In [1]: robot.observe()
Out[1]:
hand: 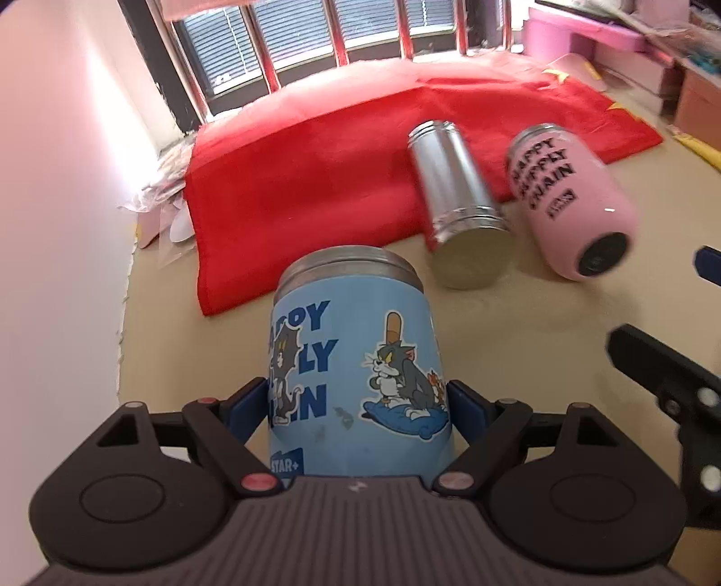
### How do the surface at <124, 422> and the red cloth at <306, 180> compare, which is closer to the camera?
the surface at <124, 422>

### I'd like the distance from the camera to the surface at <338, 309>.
about 12.6 cm

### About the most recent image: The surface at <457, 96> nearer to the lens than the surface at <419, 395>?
no

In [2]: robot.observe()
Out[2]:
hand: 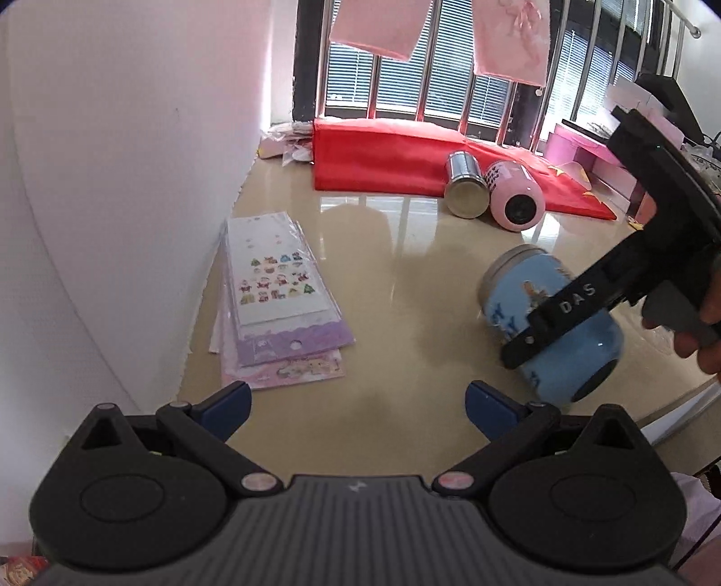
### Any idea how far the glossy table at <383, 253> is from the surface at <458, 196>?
about 15.6 cm

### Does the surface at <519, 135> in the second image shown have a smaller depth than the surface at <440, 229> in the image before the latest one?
no

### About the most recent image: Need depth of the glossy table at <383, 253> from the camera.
about 36.3 cm

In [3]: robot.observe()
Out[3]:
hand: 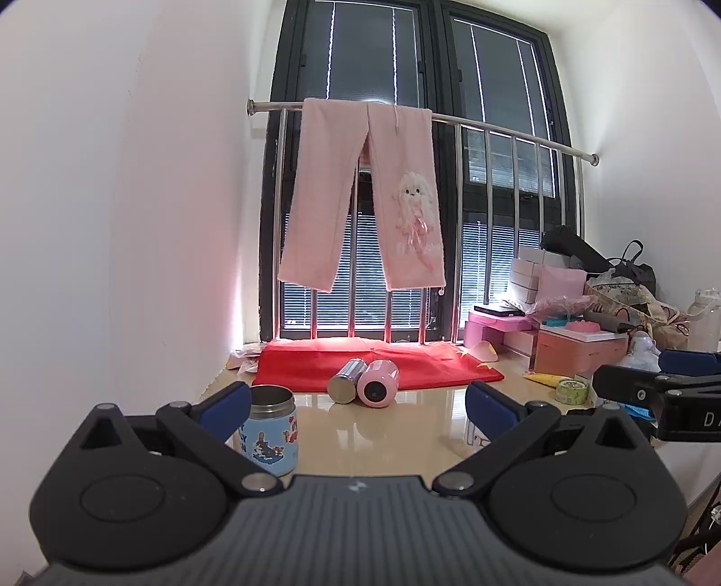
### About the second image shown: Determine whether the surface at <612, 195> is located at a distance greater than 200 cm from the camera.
no

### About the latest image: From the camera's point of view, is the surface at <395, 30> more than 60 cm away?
yes

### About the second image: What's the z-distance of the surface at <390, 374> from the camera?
about 24.4 cm

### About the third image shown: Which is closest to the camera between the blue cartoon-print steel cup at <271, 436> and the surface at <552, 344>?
the blue cartoon-print steel cup at <271, 436>

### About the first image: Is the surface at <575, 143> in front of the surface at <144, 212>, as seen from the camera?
yes

